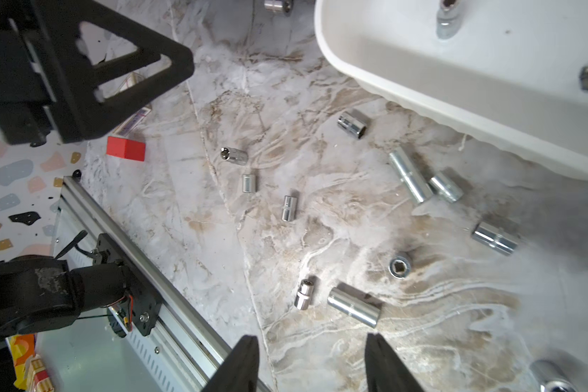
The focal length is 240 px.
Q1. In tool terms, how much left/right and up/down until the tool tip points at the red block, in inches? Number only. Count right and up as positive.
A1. -11.5, 0.0

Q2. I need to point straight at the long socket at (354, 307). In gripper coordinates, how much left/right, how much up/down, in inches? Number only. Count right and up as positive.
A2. 1.4, -3.2

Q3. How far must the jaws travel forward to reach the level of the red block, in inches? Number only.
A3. 12.3

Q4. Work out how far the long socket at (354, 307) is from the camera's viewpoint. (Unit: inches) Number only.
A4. 8.5

